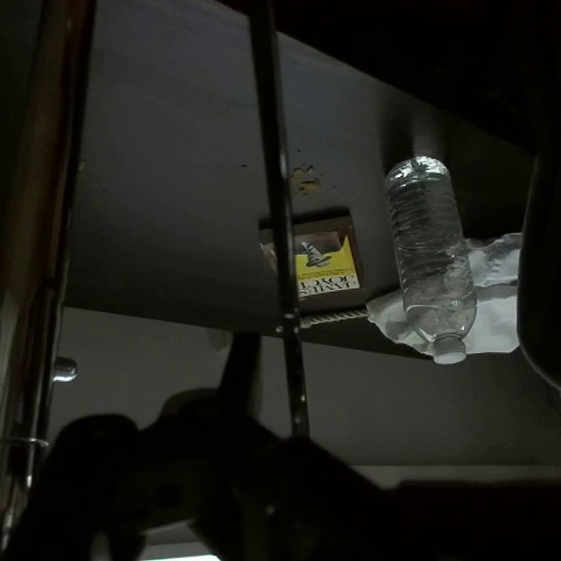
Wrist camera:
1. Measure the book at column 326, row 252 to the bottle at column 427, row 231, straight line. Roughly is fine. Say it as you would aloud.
seven inches
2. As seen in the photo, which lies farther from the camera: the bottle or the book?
the book
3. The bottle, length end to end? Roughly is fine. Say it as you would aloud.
eight inches
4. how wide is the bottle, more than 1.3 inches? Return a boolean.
true
